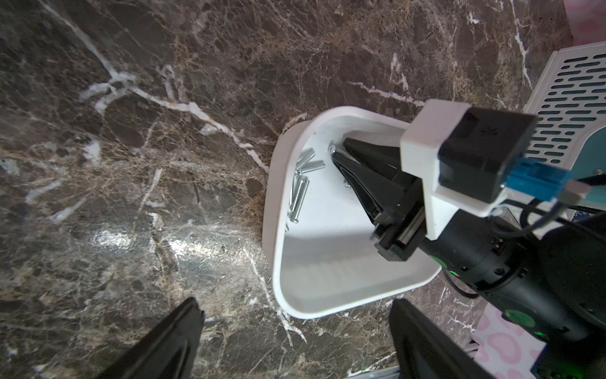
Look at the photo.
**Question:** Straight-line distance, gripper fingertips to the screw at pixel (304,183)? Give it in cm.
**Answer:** approx. 13cm

